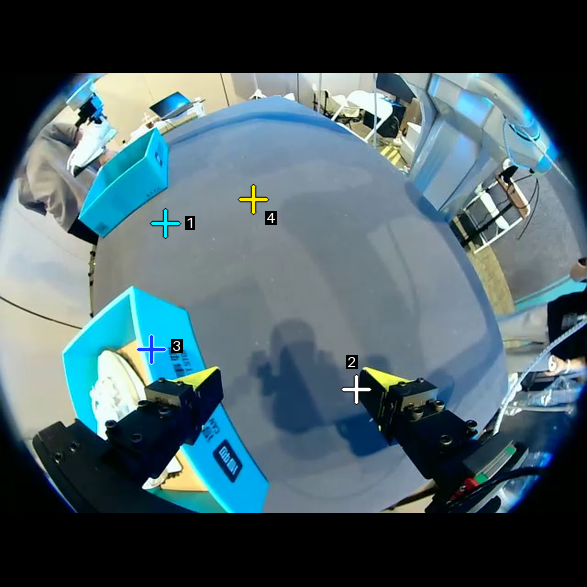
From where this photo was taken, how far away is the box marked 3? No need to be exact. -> approximately 0.18 m
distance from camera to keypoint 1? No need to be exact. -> approximately 0.38 m
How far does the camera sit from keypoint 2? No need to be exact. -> approximately 0.28 m
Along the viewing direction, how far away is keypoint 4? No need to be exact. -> approximately 0.39 m
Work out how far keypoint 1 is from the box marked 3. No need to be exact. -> approximately 0.35 m
